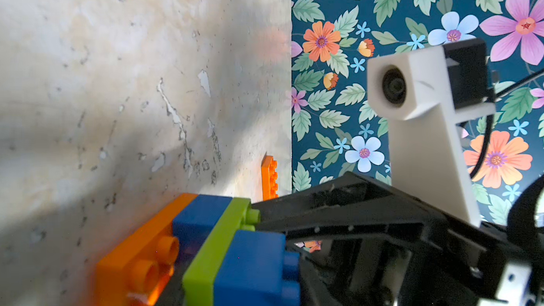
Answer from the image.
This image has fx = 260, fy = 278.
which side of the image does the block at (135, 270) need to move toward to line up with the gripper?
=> right
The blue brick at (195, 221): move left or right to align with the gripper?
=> right
